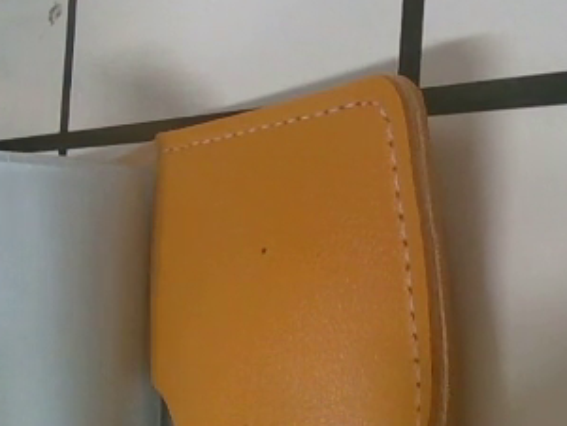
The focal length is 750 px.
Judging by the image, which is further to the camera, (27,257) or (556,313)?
(27,257)

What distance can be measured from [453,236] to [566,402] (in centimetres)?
2.6

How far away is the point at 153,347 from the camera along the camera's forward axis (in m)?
0.123

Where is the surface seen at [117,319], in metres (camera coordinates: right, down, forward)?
(-0.026, 0.017, 0.122)

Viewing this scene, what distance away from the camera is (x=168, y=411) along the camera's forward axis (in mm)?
128

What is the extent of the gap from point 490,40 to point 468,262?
2.9cm

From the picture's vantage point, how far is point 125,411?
0.124 m

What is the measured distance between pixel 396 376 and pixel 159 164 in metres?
0.058

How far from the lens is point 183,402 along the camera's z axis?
0.117m

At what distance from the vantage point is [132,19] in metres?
0.159

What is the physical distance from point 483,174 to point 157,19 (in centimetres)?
8.3

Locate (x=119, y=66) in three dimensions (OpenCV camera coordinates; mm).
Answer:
(-33, -30, 161)

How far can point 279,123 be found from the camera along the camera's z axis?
0.104 m

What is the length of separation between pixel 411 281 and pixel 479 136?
0.072 feet

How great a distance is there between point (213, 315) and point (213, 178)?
2.0 cm

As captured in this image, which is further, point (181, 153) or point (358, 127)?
point (181, 153)

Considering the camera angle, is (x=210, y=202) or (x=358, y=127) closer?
(x=358, y=127)

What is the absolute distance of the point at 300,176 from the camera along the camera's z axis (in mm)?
100

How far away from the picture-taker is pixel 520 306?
0.286 feet

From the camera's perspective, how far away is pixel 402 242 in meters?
0.087

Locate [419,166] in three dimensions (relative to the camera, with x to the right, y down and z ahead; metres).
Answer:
(0.016, -0.006, 0.088)
